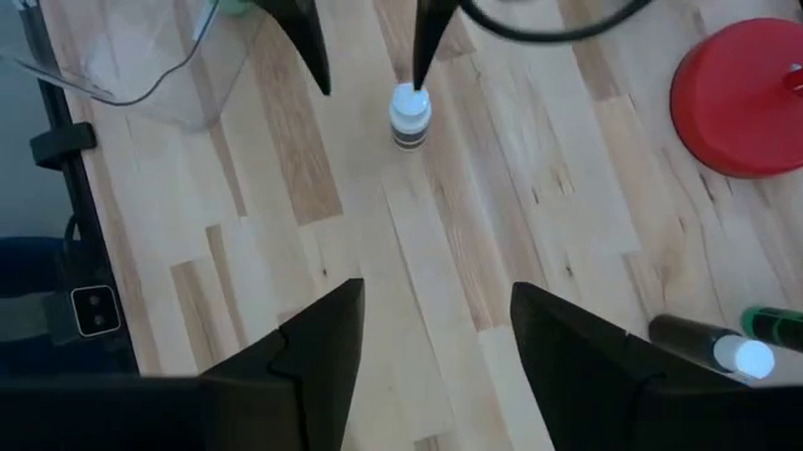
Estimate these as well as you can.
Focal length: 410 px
### distance gripper fingertips→the bottle near (712, 345)? Roughly is fine. Tell me briefly.
Distance from the fingertips to the bottle near (712, 345): 31 cm.

